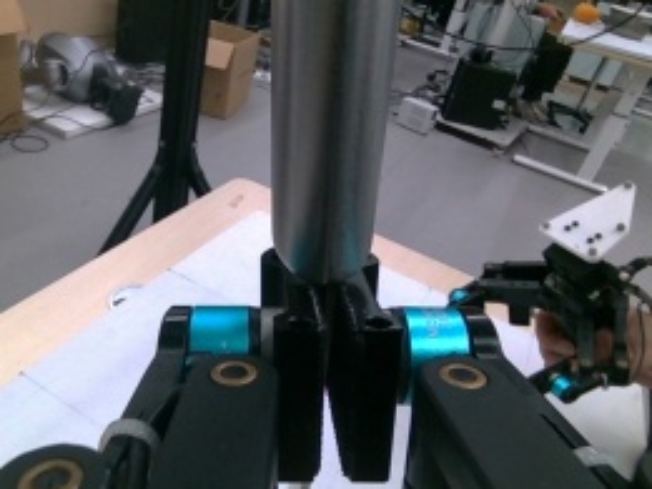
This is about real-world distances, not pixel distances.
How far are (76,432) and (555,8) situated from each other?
3860 mm

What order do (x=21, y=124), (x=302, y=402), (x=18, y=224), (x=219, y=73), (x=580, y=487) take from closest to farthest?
1. (x=580, y=487)
2. (x=302, y=402)
3. (x=18, y=224)
4. (x=21, y=124)
5. (x=219, y=73)

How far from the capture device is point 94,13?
9.835ft

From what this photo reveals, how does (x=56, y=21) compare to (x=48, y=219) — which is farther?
(x=56, y=21)

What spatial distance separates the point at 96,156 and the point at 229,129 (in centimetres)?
73.4

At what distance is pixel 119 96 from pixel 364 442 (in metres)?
2.53

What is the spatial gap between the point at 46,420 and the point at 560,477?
43.1cm

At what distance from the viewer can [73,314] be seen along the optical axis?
20.09 inches

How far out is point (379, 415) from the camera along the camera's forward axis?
3.35 inches

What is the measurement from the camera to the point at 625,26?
333.9cm

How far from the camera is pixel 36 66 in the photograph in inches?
89.90

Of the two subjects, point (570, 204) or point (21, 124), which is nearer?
point (21, 124)

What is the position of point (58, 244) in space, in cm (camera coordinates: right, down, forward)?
(-82.4, -0.1, 159.4)

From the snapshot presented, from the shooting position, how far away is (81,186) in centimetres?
189.5

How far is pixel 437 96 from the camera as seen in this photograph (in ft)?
12.13

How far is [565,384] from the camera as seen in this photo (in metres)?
0.40

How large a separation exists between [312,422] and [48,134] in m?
2.43

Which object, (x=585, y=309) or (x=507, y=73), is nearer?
(x=585, y=309)

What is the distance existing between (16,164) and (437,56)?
405.7 cm

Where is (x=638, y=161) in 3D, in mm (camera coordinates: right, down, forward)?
(2022, -538, 3827)

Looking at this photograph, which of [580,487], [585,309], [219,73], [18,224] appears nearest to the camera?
[580,487]

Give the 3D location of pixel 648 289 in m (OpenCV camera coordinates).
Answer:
(1.273, 0.183, 2.323)

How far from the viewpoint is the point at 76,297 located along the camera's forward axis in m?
0.54
